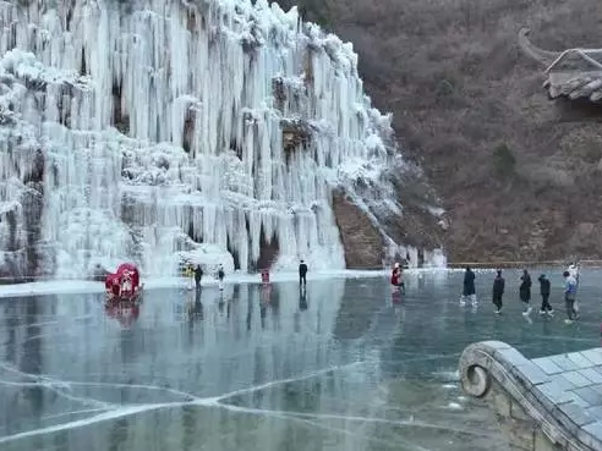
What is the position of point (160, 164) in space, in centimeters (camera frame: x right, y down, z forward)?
(-703, -308, 3516)

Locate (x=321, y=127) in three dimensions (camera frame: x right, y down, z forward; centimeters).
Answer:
(132, -634, 4492)

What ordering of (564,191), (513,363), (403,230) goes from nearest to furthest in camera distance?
1. (513,363)
2. (403,230)
3. (564,191)

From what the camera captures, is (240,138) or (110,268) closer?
(110,268)

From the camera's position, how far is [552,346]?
12124 millimetres

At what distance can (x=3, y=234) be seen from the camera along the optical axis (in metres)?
29.4

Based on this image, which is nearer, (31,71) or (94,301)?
(94,301)

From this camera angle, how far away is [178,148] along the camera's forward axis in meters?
36.5

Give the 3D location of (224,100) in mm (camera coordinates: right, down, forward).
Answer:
(-4301, -7040, 39313)

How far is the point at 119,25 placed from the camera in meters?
36.2

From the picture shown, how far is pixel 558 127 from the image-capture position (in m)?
64.0

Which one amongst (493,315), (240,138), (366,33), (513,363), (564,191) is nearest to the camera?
(513,363)

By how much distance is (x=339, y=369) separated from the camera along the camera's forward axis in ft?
34.3

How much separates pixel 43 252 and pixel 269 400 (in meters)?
24.0

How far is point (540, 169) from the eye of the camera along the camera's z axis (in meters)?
58.5

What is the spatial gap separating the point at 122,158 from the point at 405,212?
76.2ft

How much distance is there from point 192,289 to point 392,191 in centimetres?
2527

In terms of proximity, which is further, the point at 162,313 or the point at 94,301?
the point at 94,301

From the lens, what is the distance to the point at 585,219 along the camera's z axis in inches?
2156

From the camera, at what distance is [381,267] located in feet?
144

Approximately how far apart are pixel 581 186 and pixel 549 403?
5629 cm

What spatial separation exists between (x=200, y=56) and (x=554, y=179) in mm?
32997

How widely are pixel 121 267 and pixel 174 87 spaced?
16.1 meters
